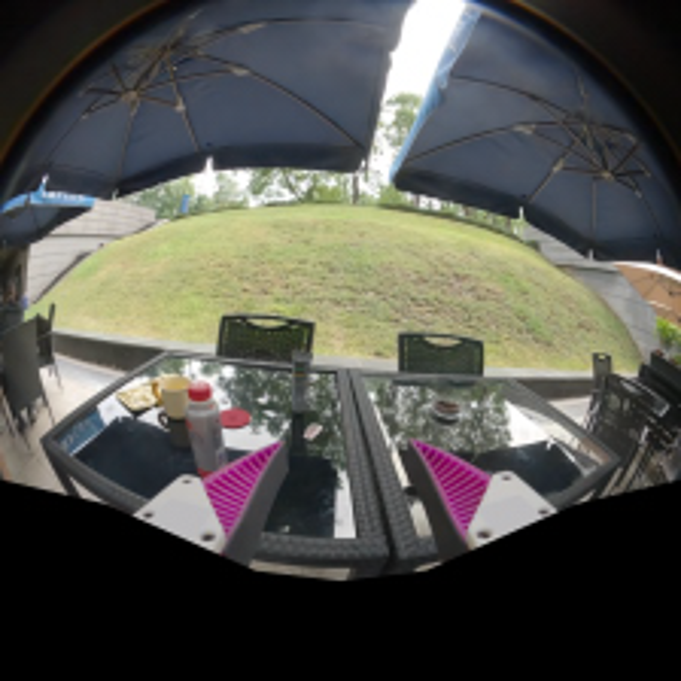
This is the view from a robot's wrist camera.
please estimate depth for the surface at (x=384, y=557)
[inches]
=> 10.0 in
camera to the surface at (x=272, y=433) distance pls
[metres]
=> 0.556 m
